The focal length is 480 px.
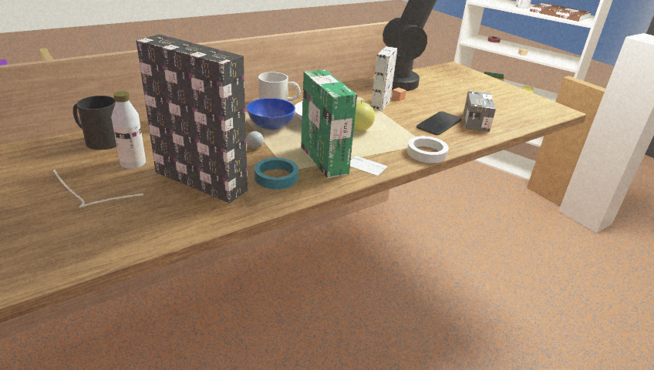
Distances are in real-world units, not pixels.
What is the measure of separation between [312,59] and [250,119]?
0.600 m

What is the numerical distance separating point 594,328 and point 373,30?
144.6 centimetres

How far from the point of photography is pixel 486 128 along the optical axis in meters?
1.365

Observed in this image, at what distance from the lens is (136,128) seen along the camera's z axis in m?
1.049

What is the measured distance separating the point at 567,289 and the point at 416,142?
123.8 cm

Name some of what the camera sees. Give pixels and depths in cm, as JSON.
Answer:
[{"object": "cube", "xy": [399, 94], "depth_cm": 151.2}, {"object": "box", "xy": [383, 78], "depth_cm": 139.2}, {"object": "ball", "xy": [254, 139], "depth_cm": 116.9}]

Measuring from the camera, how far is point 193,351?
1653 millimetres

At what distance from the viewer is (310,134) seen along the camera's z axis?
1144mm

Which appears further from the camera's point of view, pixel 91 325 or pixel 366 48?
pixel 366 48

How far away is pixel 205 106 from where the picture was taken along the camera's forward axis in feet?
2.959

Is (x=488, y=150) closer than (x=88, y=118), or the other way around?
(x=88, y=118)

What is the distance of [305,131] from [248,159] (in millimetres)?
152

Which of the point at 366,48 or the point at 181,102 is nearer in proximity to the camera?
the point at 181,102

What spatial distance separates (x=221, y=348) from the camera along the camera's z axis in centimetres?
167.4

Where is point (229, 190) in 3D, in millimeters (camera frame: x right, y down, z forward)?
(-197, 10, 974)

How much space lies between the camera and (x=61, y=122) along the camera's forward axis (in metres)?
1.429

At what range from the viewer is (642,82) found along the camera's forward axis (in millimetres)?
2043

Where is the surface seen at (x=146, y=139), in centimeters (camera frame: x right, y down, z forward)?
(-45.0, -11.2, 120.1)
